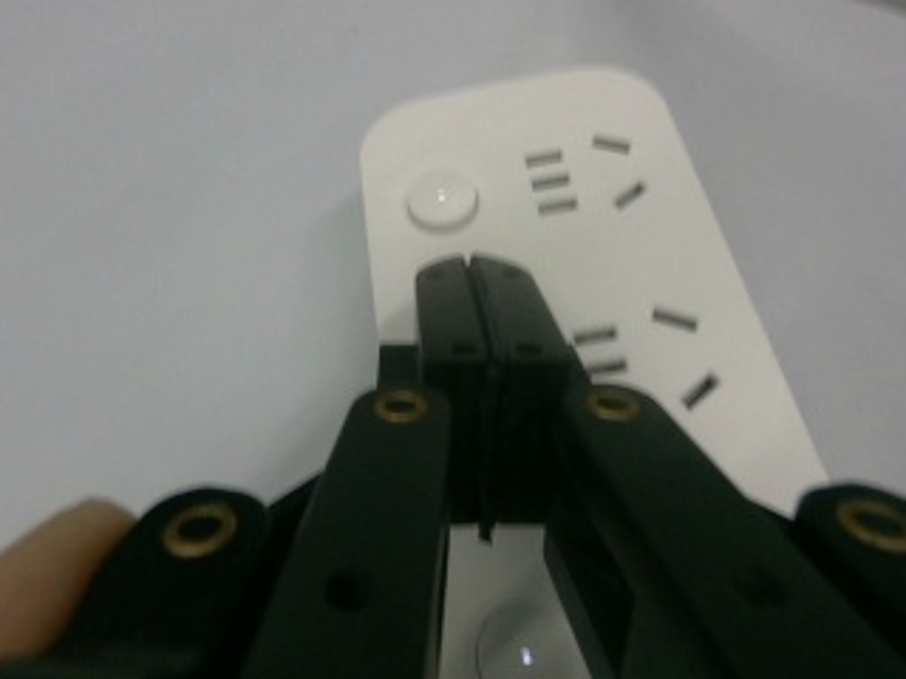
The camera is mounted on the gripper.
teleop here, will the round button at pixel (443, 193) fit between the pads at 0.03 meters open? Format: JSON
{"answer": true}
